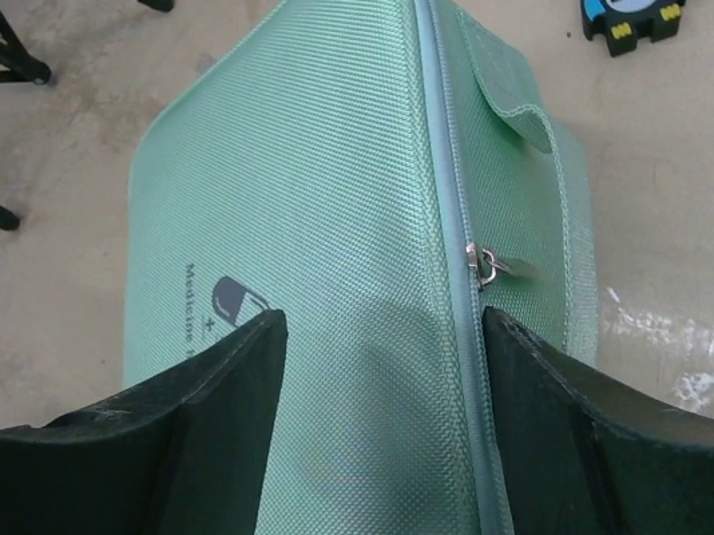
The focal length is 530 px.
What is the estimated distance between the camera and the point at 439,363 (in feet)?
0.460

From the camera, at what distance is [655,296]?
10.13 inches

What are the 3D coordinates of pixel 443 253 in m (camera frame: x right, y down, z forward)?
(0.024, -0.004, 0.146)

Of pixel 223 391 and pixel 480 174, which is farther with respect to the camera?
pixel 480 174

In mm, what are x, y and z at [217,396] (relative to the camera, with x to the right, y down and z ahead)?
(-24, 23, 94)

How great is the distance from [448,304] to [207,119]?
0.515ft

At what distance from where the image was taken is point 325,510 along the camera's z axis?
0.160 metres

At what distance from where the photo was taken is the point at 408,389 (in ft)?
0.480

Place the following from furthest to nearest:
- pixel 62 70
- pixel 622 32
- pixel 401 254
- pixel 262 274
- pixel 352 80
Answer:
pixel 62 70 > pixel 622 32 > pixel 262 274 > pixel 352 80 > pixel 401 254

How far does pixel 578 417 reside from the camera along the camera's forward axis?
75 mm

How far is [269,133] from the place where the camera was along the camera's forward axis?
0.206 meters

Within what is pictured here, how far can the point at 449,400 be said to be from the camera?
13.7 cm

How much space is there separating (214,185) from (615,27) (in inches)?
8.95

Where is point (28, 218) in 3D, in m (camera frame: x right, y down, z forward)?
(-0.301, -0.045, 0.493)

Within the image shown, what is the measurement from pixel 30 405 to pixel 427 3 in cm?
44.6

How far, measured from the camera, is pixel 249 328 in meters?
0.127

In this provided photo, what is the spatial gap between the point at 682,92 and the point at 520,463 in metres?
0.254

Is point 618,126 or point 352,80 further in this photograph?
point 618,126

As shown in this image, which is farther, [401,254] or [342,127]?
[342,127]

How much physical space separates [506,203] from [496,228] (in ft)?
0.043

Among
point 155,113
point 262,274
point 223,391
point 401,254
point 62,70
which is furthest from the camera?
point 62,70

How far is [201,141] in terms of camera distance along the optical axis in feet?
0.799

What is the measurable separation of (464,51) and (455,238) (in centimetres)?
7.5
